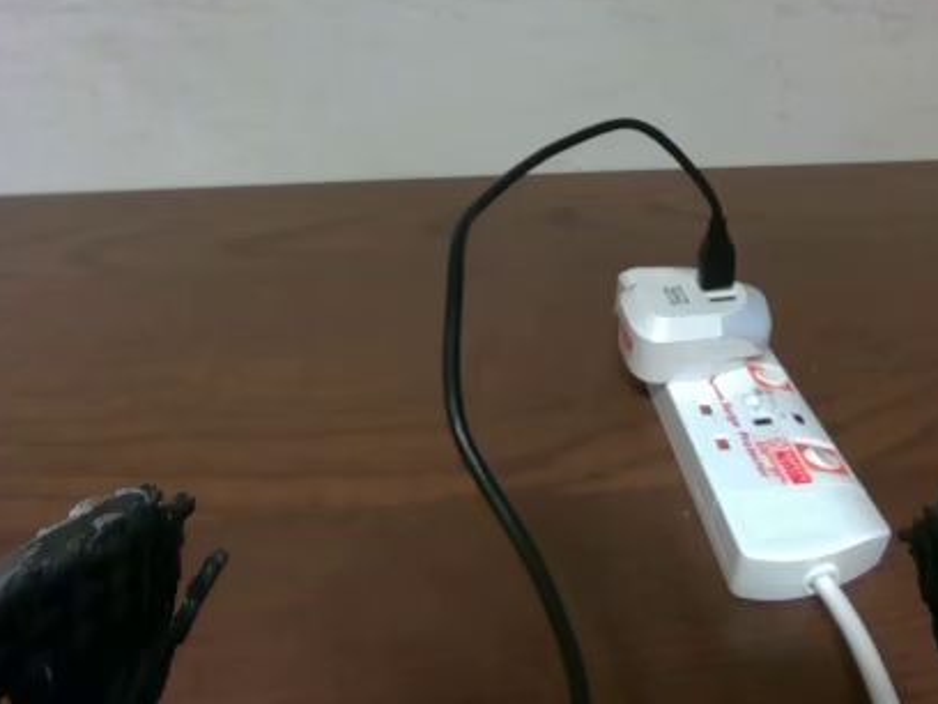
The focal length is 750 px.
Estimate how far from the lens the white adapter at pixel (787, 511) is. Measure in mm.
285 mm or so.

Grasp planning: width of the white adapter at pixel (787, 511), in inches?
Something like 2.6 in.

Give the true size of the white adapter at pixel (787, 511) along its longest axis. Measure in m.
It's 0.152 m long.

